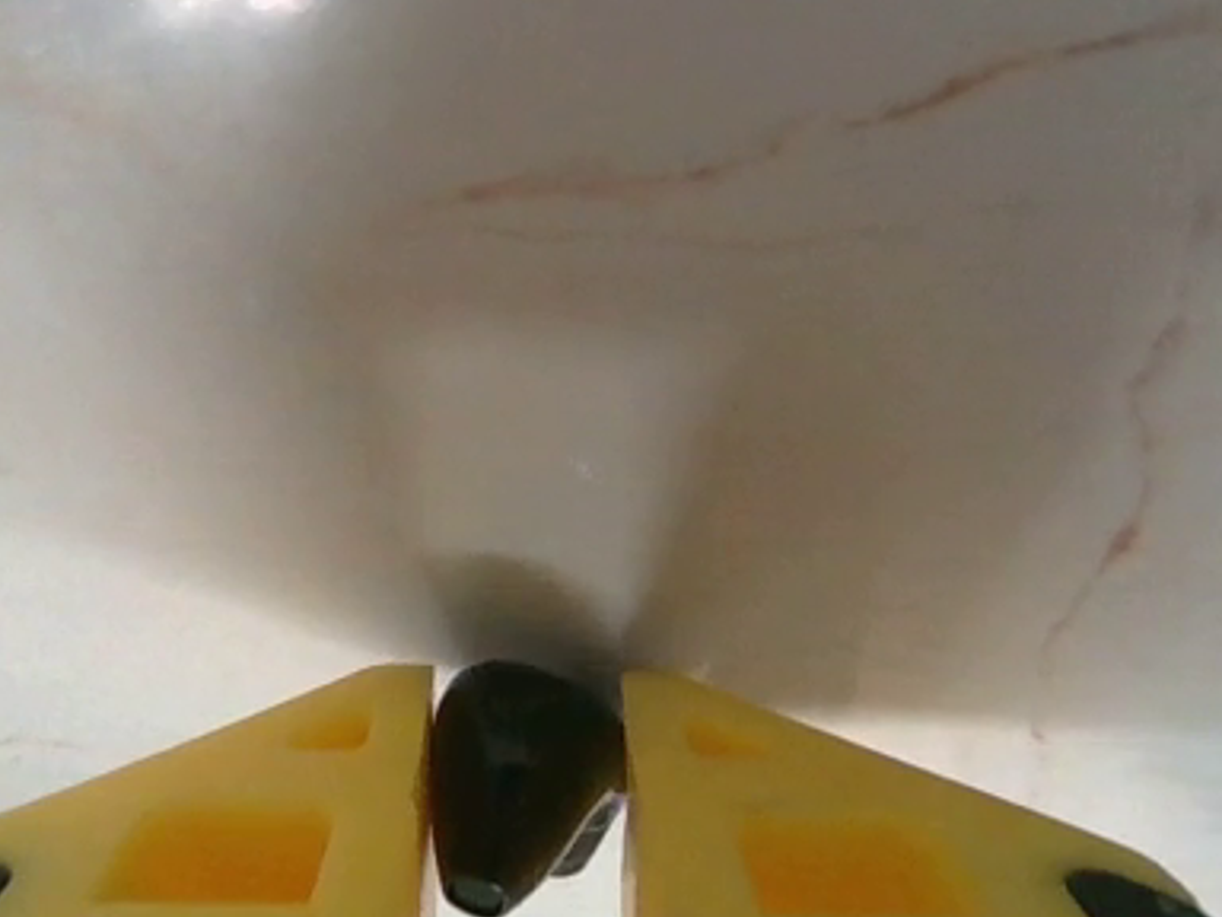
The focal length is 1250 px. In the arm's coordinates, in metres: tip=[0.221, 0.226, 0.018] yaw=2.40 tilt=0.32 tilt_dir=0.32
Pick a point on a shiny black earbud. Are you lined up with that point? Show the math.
Shiny black earbud: pixel (517, 768)
Spot straight below the gripper: (533, 731)
Error right in the image ≈ 0.000 m
Error up in the image ≈ 0.006 m (as if seen from straight overhead; perspective puts the point's pixel below the landing spot)
Image right, in the arm's axes = (cos(yaw), sin(yaw)) = (cos(2.40), sin(2.40)) = (-0.737, 0.675)
Image up, in the arm's axes = (-sin(yaw), cos(yaw)) = (-0.675, -0.737)
Move = error right × image right + error up × image up = 0.000 × (-0.737, 0.675) + 0.006 × (-0.675, -0.737) = (-0.004, -0.004) m
New position = tip + move = (0.221, 0.226) + (-0.004, -0.004) = (0.217, 0.222) m
Distance to move = √((-0.004)² + (-0.004)²) = 0.006 m
Lined up (within 0.02 m)? 0.006 < 0.02, so yes
